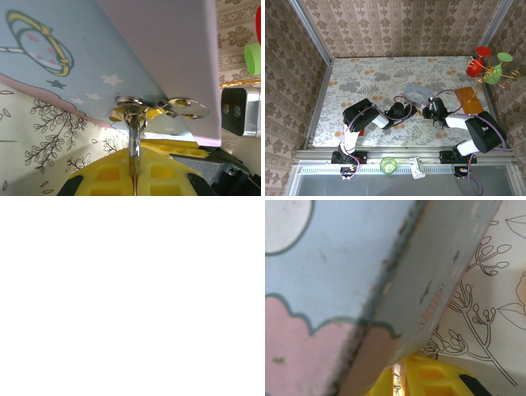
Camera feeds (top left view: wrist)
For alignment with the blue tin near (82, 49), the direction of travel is left.
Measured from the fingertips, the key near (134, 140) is 28 millimetres away.
